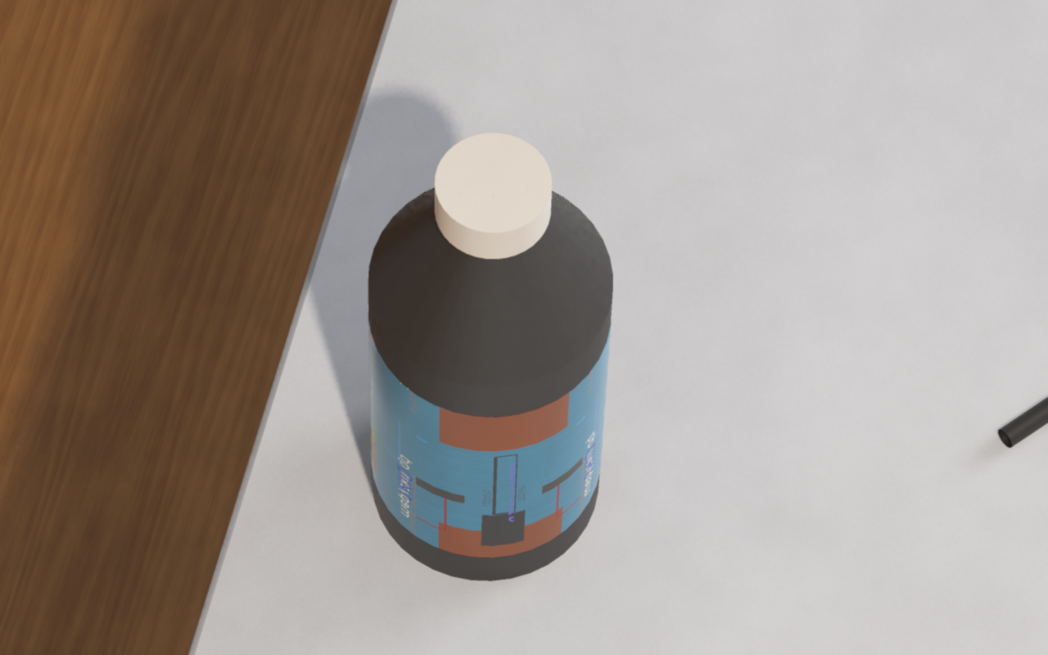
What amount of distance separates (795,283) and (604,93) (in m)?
0.086

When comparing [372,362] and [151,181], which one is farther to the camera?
[151,181]

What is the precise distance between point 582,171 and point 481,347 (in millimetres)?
182

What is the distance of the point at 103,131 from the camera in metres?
2.085

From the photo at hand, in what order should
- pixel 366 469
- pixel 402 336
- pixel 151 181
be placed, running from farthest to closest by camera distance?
pixel 151 181
pixel 366 469
pixel 402 336

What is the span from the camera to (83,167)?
2.076 m

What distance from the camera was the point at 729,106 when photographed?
1377 millimetres

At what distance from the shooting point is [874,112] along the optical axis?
137.7 cm

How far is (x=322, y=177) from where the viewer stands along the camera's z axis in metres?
2.076

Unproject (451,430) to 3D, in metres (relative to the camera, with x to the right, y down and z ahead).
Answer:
(-0.019, 0.027, 1.222)

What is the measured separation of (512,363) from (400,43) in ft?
0.707

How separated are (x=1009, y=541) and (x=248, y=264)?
0.796m

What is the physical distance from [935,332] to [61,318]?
2.522 feet

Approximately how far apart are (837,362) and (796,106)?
3.49 inches

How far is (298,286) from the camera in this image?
2047 millimetres

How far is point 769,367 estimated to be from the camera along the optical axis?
1333 mm

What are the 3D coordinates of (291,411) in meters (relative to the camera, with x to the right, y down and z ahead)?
(-0.067, 0.024, 1.322)

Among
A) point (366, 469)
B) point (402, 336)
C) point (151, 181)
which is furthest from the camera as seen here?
point (151, 181)

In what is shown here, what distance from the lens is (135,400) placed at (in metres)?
2.016

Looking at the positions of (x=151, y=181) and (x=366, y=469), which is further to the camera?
(x=151, y=181)

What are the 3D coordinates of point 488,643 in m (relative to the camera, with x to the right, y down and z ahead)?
(-0.010, 0.089, 1.287)

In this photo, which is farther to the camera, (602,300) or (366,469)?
(366,469)

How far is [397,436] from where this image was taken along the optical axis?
49.03 inches
